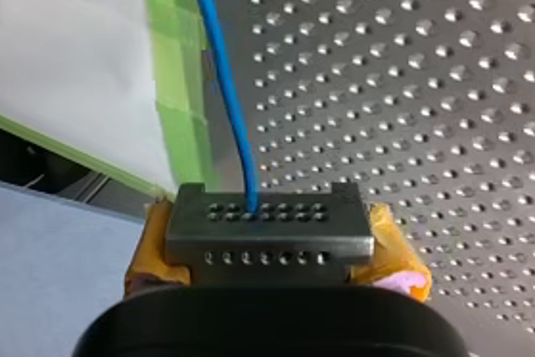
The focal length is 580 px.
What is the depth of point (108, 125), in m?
0.489
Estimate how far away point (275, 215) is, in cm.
12.0
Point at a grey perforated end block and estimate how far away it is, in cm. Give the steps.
Pixel: (292, 244)
Opposite edges: (167, 235), (371, 235)
Apparent span = 371 - 167 = 204 px
Real span: about 4.0 cm
Distance from the camera = focal length * real span / apparent span = 580 * 4.0 / 204 = 11.4 cm
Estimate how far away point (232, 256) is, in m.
0.115
